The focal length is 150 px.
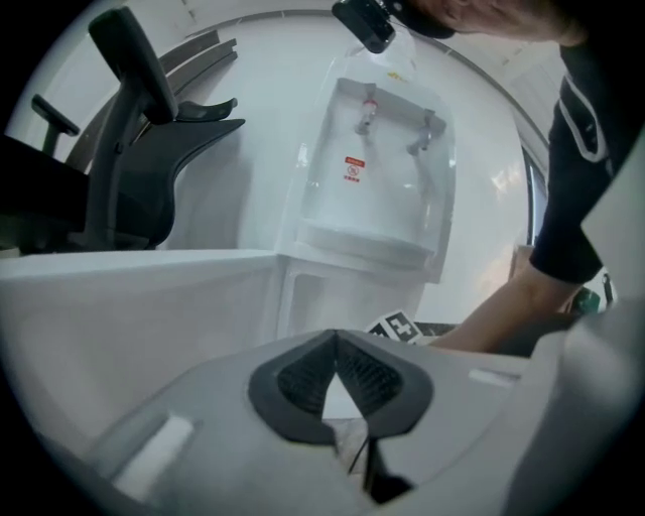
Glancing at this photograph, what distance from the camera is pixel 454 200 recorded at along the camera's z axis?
8.72 inches

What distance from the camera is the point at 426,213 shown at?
234 mm

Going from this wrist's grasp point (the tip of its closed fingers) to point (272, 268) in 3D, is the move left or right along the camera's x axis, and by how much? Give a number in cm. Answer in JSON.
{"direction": "left", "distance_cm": 8.0}

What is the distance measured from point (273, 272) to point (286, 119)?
0.804 m

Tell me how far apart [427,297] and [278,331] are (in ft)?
2.439

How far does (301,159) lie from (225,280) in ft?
0.591

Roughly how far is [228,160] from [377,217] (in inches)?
30.87

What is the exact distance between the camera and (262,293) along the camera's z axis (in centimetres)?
18.7

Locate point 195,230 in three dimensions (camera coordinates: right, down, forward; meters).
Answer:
(-0.670, -0.133, 0.630)

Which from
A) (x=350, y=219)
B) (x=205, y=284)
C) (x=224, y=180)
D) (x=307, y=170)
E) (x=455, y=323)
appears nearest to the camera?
(x=205, y=284)

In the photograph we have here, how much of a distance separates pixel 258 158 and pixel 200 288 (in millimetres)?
731

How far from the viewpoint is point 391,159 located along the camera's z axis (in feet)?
0.724

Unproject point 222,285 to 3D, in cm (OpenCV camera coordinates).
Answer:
(-9.3, 2.6, 11.9)

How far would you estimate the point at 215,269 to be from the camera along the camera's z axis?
10.8 centimetres

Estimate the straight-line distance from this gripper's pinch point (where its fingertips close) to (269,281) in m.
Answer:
0.123

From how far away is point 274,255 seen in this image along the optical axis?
194 millimetres

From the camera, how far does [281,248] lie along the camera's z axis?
0.657 ft

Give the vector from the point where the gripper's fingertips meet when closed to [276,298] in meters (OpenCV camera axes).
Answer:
(-0.085, 0.013, 0.115)

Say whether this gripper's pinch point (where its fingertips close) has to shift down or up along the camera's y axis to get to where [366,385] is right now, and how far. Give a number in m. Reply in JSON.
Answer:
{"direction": "down", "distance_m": 0.023}

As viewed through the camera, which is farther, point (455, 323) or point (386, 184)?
point (455, 323)

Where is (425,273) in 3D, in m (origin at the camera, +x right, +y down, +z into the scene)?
(0.170, 0.030, 0.233)

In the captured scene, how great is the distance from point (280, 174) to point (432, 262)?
2.171 feet

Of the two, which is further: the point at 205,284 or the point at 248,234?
the point at 248,234

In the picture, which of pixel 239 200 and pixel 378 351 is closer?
pixel 378 351

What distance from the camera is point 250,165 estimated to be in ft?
1.988

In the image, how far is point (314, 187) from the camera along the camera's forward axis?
205 mm

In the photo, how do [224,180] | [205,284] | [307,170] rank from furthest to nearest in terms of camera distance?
[224,180]
[307,170]
[205,284]
